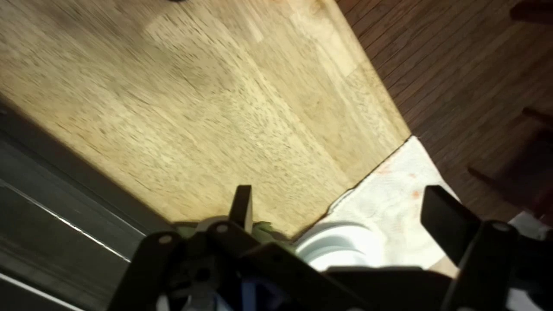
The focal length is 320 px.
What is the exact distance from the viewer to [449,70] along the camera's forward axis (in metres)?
1.549

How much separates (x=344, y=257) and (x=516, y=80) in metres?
1.772

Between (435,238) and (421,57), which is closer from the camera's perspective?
(435,238)

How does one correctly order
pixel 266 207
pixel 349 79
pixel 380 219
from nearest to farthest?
pixel 349 79
pixel 266 207
pixel 380 219

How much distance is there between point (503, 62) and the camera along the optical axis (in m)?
1.611

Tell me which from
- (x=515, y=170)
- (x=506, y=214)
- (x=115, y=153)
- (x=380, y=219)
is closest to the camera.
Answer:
(x=115, y=153)

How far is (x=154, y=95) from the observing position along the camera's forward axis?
0.338 metres

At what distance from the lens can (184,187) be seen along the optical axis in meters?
0.395

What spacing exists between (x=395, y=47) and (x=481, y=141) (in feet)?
2.827

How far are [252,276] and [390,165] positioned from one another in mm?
414

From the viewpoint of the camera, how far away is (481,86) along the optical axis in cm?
164.4

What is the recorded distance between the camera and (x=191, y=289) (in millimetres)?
111

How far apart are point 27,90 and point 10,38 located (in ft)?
0.154

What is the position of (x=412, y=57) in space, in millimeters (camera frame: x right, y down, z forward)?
(617, -464, 1465)

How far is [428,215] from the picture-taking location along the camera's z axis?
6.01 inches

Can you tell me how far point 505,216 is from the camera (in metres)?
2.184

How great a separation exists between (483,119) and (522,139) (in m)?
0.375

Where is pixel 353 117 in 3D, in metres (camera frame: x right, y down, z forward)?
(0.097, -0.053, 0.414)

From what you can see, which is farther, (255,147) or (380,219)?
(380,219)

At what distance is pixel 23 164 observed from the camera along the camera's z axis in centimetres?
27.0

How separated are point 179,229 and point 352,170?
0.249 meters

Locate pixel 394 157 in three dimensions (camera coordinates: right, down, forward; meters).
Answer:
(0.169, 0.000, 0.462)

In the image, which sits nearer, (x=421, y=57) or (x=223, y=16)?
(x=223, y=16)
